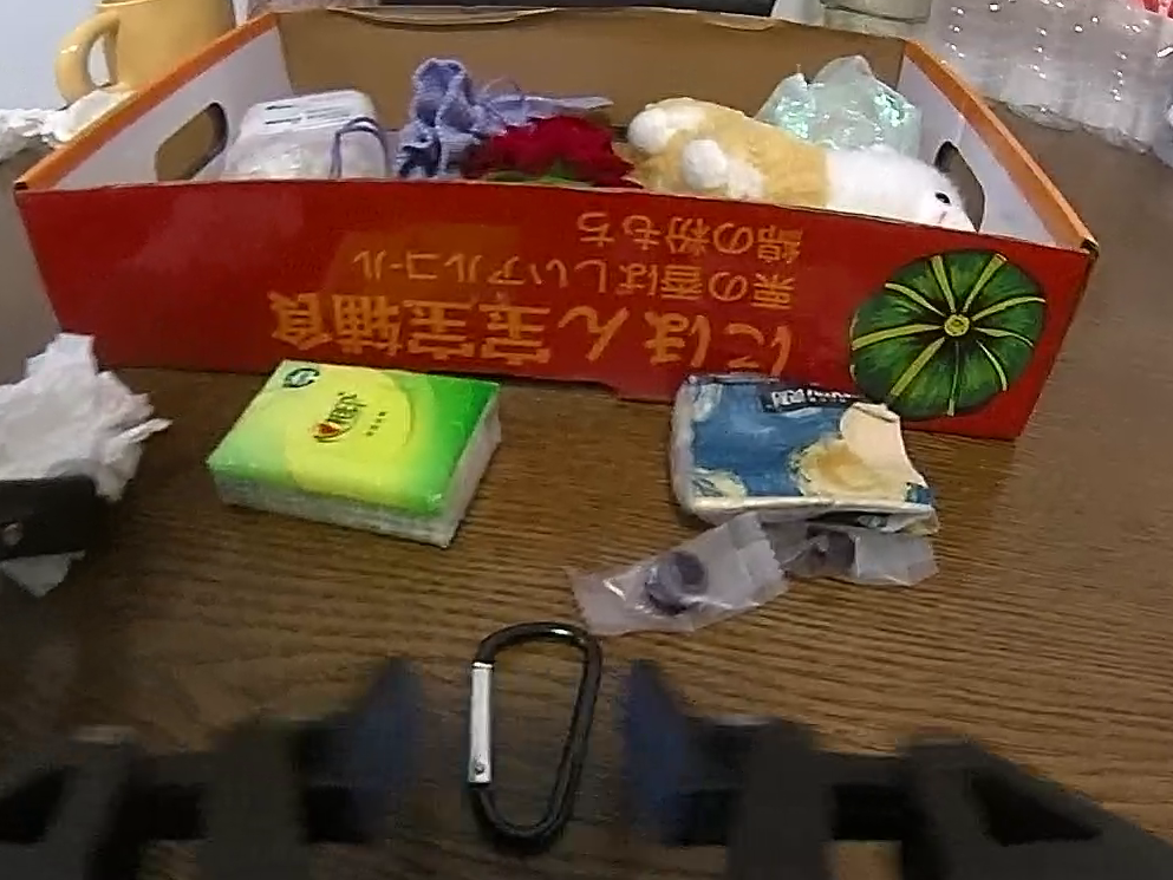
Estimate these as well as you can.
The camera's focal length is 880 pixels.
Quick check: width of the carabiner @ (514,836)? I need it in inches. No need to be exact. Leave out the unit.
1
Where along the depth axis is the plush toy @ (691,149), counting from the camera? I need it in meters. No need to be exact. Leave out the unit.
0.28
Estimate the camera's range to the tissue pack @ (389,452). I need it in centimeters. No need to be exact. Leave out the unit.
22
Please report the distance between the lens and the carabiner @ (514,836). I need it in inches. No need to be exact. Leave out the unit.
6
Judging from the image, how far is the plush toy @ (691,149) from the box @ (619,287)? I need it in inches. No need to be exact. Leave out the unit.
3
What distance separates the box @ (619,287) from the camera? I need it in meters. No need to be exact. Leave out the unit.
0.24
